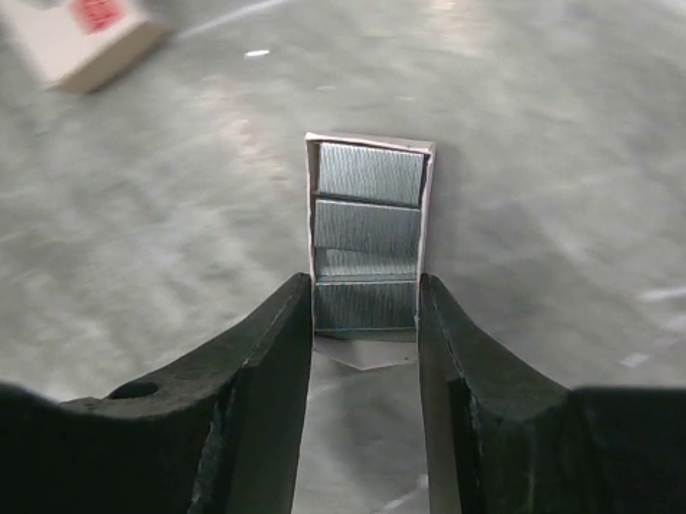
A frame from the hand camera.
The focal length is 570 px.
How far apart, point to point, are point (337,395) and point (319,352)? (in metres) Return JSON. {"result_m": 0.016}
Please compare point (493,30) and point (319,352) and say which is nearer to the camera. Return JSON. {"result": "point (493,30)"}
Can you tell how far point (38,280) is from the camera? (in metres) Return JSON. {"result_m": 0.172}
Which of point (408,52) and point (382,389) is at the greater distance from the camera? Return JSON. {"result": "point (382,389)"}
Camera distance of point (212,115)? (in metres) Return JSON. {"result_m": 0.152}
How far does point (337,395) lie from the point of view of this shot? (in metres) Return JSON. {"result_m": 0.165}
